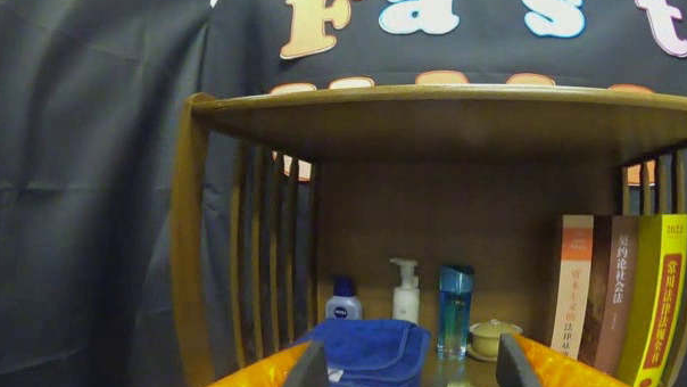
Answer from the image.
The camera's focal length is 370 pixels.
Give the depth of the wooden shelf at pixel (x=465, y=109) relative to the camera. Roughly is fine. 36 centimeters
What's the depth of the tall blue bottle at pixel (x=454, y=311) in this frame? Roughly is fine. 56 centimeters
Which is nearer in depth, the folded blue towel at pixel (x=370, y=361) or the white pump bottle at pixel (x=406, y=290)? the folded blue towel
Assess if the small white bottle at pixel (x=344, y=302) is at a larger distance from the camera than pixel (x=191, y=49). no
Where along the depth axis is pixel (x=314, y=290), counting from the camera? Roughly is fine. 71 centimeters
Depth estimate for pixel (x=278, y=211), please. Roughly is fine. 59 centimeters
